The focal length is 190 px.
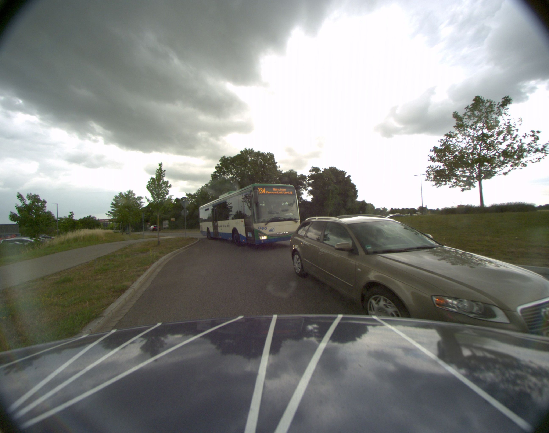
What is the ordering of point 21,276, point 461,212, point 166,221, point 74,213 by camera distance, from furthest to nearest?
point 166,221, point 74,213, point 461,212, point 21,276

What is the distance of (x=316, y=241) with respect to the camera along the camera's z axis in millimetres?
3918

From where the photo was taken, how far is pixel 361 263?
110 inches

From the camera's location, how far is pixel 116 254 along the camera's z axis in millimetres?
10232

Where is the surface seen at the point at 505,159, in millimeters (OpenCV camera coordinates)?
(13353, -3416, 11189)

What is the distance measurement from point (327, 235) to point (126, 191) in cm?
2953

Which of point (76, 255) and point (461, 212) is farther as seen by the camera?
point (461, 212)

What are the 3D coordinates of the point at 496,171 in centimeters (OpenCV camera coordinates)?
(1497, -321, 1304)

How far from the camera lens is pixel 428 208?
30694 mm

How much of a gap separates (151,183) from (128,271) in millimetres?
7456

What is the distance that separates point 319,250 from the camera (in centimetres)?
386

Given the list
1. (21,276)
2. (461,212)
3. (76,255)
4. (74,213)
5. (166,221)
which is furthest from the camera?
(166,221)

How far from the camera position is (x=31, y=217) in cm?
2004

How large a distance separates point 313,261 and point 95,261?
377 inches

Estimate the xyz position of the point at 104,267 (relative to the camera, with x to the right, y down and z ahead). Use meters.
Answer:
(-6.03, 1.73, 6.81)

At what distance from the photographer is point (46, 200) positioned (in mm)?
21824

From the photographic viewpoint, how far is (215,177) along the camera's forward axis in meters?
42.4

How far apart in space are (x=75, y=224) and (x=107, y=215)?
11037 mm

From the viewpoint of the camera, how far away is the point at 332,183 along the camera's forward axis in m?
42.2

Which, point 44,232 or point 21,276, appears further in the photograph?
point 44,232

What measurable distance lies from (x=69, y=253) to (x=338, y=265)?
52.7 ft

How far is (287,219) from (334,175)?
42543 millimetres
